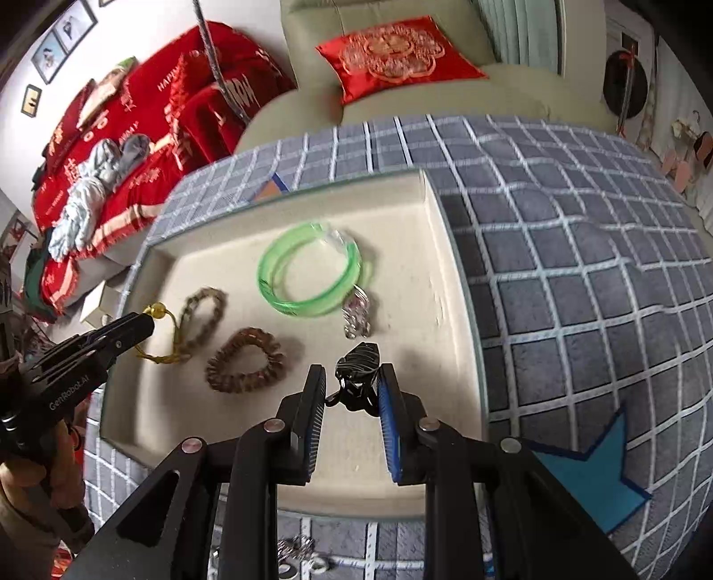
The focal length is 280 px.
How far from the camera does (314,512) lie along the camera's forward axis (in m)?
0.096

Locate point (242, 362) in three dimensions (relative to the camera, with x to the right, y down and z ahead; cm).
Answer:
(-7.0, 3.8, 16.9)

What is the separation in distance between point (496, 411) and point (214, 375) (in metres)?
0.173

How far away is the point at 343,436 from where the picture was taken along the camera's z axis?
14.0 cm

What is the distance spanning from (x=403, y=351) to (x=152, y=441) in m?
0.216

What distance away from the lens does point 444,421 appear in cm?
13.0

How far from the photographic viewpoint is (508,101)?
0.405 metres

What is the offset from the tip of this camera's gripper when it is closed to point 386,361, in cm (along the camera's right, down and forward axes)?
(2.0, -0.5, 2.4)

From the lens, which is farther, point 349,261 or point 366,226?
point 366,226

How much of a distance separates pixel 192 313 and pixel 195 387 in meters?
0.068

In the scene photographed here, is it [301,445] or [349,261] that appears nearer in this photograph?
[301,445]

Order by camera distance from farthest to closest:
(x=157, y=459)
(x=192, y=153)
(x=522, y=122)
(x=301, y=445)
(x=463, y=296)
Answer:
(x=192, y=153) → (x=522, y=122) → (x=157, y=459) → (x=463, y=296) → (x=301, y=445)

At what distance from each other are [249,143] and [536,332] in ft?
2.073

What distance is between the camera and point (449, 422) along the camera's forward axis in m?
0.129

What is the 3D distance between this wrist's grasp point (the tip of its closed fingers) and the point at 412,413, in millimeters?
52

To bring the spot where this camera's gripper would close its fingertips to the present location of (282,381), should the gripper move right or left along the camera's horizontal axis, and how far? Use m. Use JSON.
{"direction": "left", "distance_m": 0.043}

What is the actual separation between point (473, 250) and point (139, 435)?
316 millimetres

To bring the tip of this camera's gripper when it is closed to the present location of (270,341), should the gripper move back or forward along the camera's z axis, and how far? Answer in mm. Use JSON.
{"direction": "forward", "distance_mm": 26}

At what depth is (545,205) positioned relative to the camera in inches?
6.78

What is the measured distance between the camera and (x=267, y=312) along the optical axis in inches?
7.47

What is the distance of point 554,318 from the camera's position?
0.450 feet

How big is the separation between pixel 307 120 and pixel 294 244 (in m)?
0.473

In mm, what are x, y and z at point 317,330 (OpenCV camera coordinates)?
(-20, 16, 173)

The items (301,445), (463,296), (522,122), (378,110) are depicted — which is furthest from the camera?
(378,110)

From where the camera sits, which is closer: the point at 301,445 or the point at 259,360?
the point at 301,445

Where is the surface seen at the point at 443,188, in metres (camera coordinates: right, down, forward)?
(0.079, -0.097, 0.207)

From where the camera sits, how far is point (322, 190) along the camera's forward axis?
0.197m
